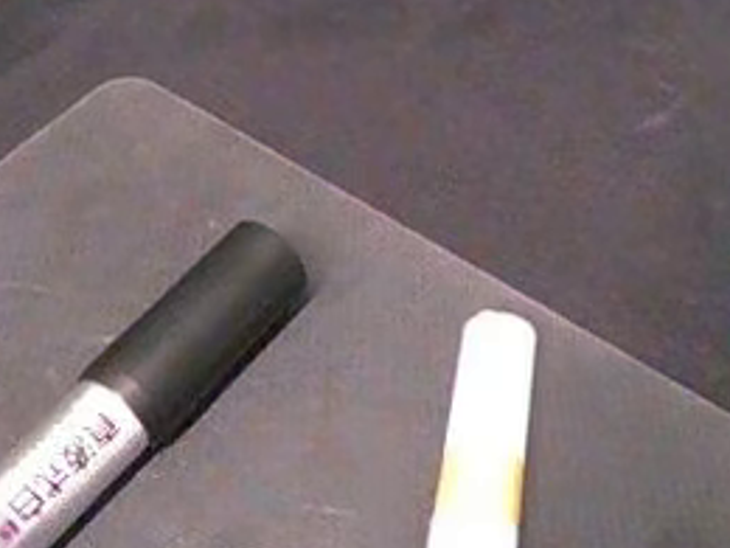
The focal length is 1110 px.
How far away does the surface at (9, 445) sit from the point where this was shot?
a: 14 centimetres
b: 9 centimetres
c: 31 centimetres
d: 21 centimetres
=> d: 21 centimetres
Give me the depth of the surface at (158, 195).
a: 15 centimetres
b: 10 centimetres
c: 24 centimetres
=> c: 24 centimetres
Let me know whether the surface at (189, 102) is farther from the camera than 60 centimetres.
a: Yes
b: No
=> b: No
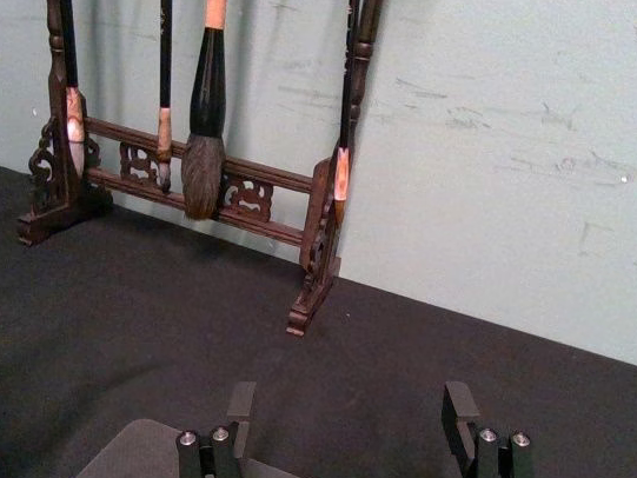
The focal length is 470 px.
How far away does the surface at (601, 30) sit from the point where this was shot?
a: 8 centimetres
b: 30 centimetres
c: 19 centimetres
d: 12 centimetres
=> b: 30 centimetres
Give me the depth of the surface at (584, 386).
a: 91 centimetres
b: 34 centimetres
c: 56 centimetres
d: 150 centimetres
=> b: 34 centimetres
Let me know whether the surface at (629, 177) is farther from the camera than 70 centimetres.
a: Yes
b: No
=> b: No
